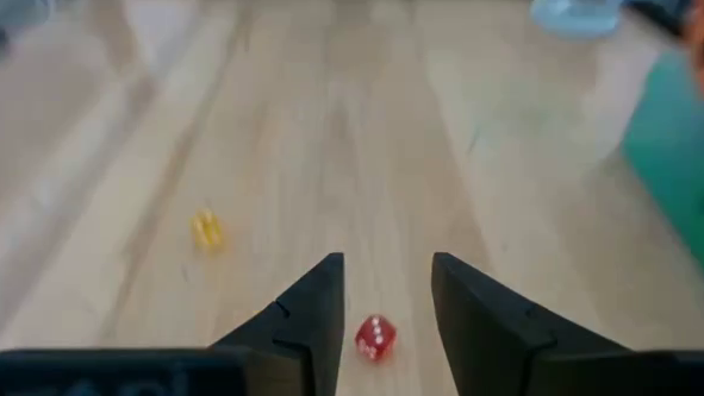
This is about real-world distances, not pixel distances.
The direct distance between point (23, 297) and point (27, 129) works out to 0.157 m.
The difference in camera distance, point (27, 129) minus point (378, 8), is -0.202 m.
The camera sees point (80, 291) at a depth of 0.187 m.
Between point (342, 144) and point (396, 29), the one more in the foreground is point (342, 144).
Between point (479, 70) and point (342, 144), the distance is 0.179 m.
